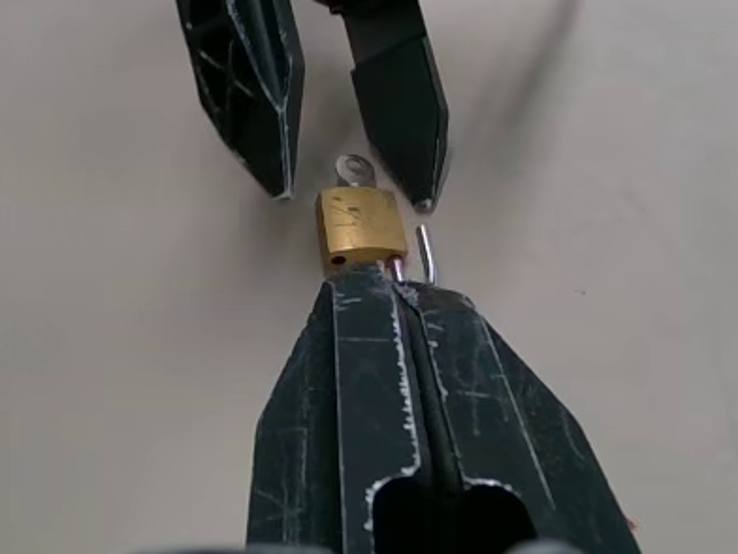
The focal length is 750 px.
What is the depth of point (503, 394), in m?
0.068
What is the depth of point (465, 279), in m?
0.201
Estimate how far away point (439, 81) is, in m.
0.221
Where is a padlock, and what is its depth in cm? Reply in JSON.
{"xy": [362, 227], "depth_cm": 20.5}
